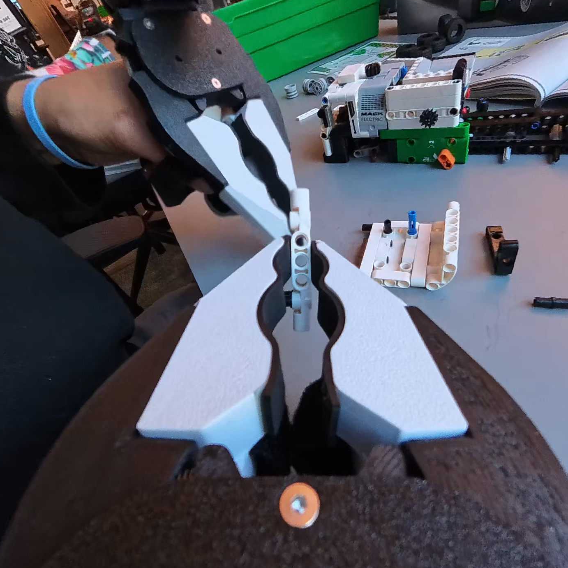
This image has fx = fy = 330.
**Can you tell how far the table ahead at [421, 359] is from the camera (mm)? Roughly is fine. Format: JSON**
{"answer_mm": 77}

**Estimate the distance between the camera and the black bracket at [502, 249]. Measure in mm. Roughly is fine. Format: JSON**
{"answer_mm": 170}

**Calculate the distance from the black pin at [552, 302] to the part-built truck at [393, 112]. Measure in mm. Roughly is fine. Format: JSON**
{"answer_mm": 186}

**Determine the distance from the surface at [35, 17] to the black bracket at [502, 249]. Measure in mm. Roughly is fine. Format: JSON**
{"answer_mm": 4494}

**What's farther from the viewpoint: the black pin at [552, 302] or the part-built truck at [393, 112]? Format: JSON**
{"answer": "part-built truck"}

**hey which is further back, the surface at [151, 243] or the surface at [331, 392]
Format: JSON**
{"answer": "surface at [151, 243]"}

